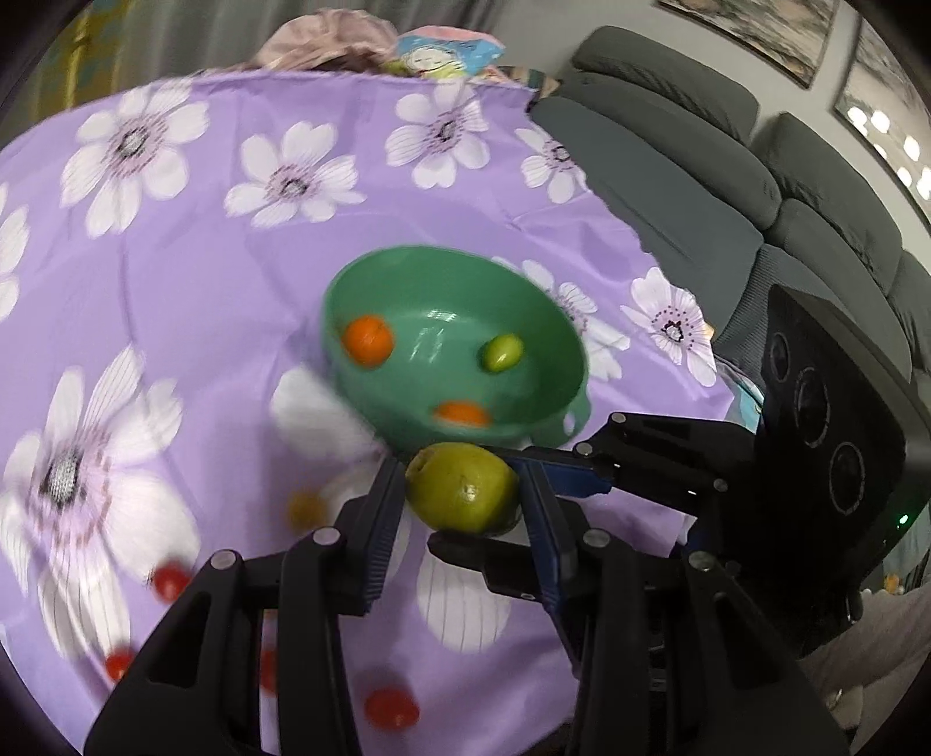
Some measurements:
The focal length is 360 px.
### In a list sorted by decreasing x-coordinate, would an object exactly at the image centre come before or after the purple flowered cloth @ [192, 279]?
before

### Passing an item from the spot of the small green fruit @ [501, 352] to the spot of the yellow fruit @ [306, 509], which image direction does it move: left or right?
left

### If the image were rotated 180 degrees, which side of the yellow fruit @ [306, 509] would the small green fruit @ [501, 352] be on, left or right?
left

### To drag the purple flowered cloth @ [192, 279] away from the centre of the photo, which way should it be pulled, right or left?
left

